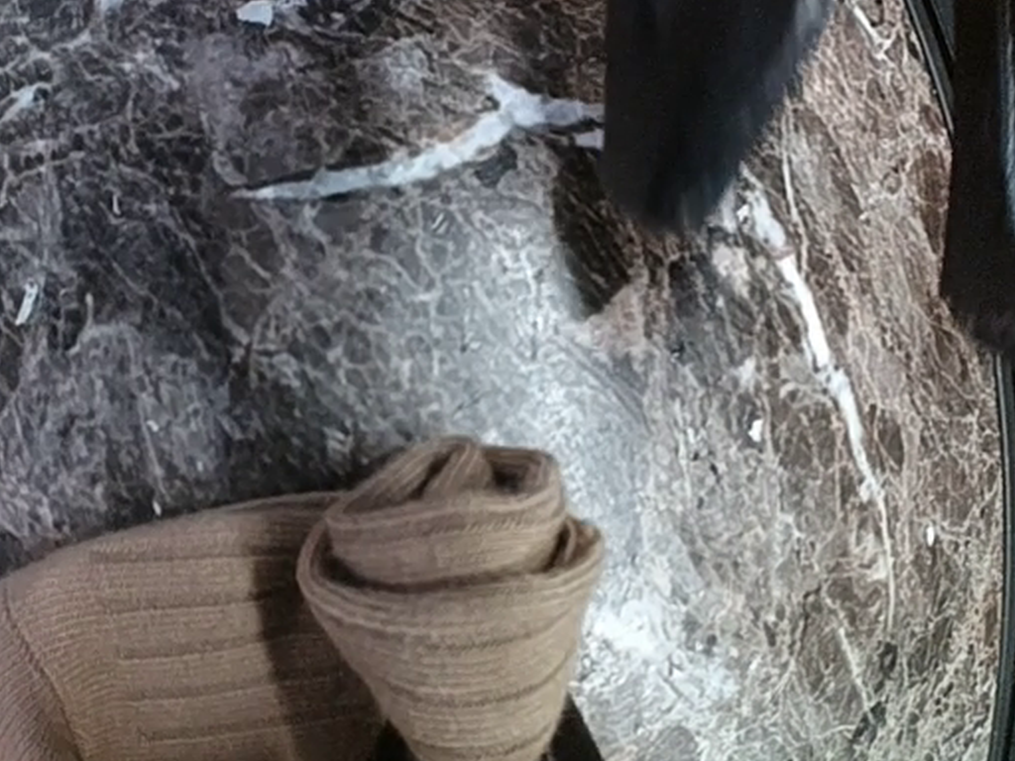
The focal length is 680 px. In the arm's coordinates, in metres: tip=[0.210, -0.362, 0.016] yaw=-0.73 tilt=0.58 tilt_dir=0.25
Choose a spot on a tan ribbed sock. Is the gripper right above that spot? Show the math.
Tan ribbed sock: at (129, 662)
Where the gripper would land: (468, 678)
Gap right in the picture ≈ -0.050 m
Gap up in the picture ≈ 0.012 m
Picture right, in the arm's axes = (cos(yaw), sin(yaw)) = (cos(-0.73), sin(-0.73)) = (0.745, -0.667)
Picture up, in the arm's axes = (-sin(yaw), cos(yaw)) = (0.667, 0.745)
Move = gap right × picture right + gap up × picture up = -0.050 × (0.745, -0.667) + 0.012 × (0.667, 0.745) = (-0.029, 0.042) m
Goal = tip + move = (0.210, -0.362) + (-0.029, 0.042) = (0.181, -0.320) m
Length of the move = √((-0.029)² + 0.042²) = 0.051 m
Lined up (within 0.02 m)? 0.051 ≥ 0.02, so no
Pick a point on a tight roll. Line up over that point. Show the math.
Tight roll: at (449, 589)
Where the gripper would land: (468, 678)
Gap right in the picture ≈ -0.012 m
Gap up in the picture ≈ 0.027 m
Picture right, in the arm's axes = (cos(yaw), sin(yaw)) = (cos(-0.73), sin(-0.73)) = (0.745, -0.667)
Picture up, in the arm's axes = (-sin(yaw), cos(yaw)) = (0.667, 0.745)
Move = gap right × picture right + gap up × picture up = -0.012 × (0.745, -0.667) + 0.027 × (0.667, 0.745) = (0.009, 0.028) m
Goal = tip + move = (0.210, -0.362) + (0.009, 0.028) = (0.219, -0.334) m
Length of the move = √(0.009² + 0.028²) = 0.029 m
Lined up already (within 0.02 m)? 0.029 ≥ 0.02, so no
